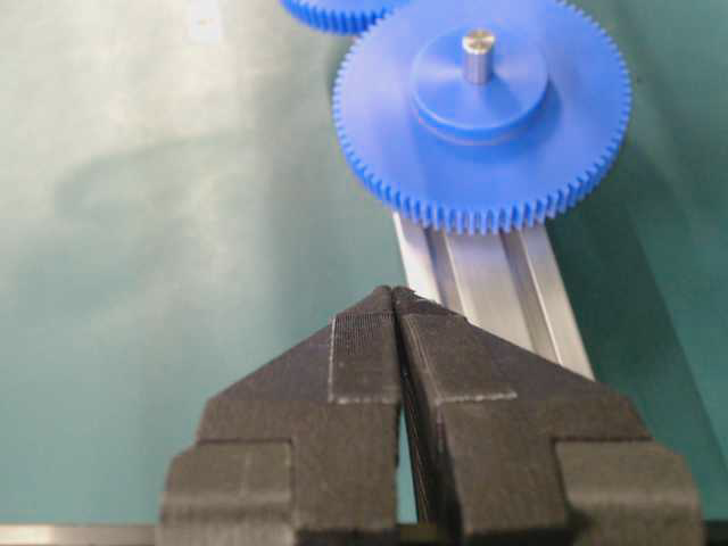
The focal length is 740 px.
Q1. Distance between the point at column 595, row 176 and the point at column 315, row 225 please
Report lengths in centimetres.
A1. 14.6 cm

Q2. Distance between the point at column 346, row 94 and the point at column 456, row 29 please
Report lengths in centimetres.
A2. 5.4 cm

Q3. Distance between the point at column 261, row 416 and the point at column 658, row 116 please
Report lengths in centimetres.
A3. 34.8 cm

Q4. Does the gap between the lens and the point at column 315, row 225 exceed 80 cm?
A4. No

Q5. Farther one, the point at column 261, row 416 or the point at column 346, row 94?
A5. The point at column 346, row 94

